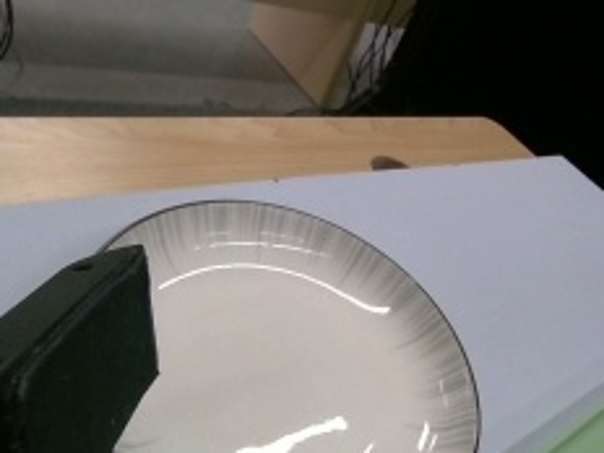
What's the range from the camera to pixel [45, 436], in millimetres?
I'd say 66 millimetres.
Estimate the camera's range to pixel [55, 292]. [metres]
0.079 metres.
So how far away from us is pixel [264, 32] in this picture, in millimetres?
Pixel [264, 32] sits about 2277 millimetres away.
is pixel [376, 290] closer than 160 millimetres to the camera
No.
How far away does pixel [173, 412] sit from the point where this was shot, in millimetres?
234 millimetres from the camera.
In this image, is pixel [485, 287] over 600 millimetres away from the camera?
No.
